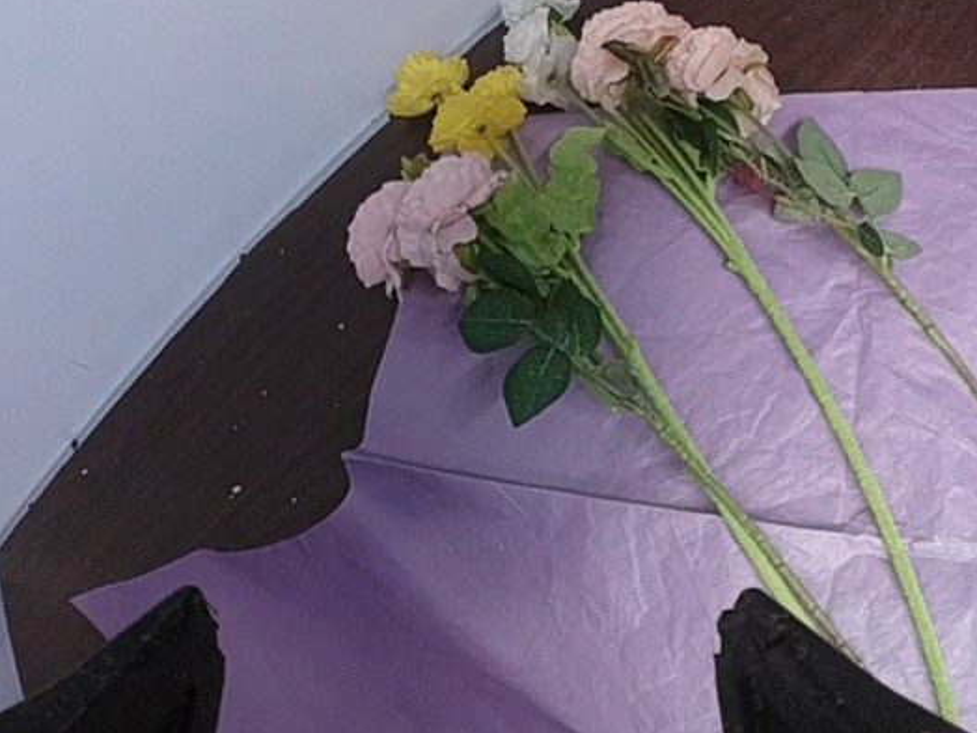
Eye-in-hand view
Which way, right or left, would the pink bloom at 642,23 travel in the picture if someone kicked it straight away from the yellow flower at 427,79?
right
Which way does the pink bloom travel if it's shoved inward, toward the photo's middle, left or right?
left
